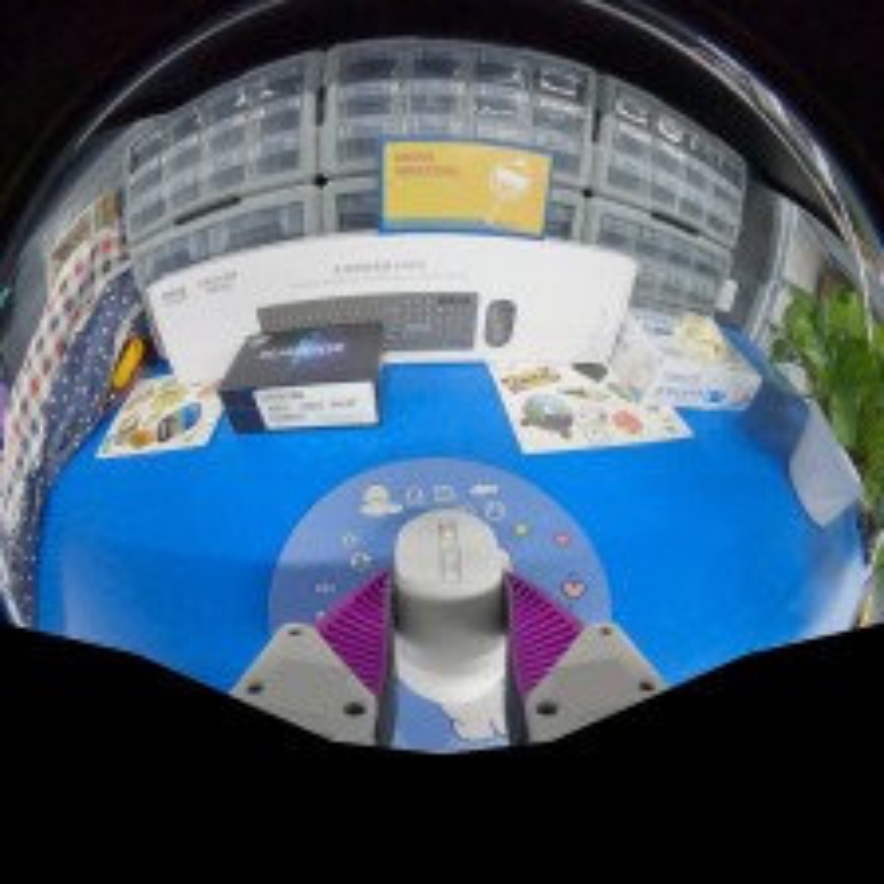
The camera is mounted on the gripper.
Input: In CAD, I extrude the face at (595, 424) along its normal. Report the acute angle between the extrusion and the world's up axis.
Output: 1°
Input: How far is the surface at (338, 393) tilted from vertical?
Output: 2°
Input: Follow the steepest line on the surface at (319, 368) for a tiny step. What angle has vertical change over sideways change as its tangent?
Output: 2°
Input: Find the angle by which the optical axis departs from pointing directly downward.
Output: 43°
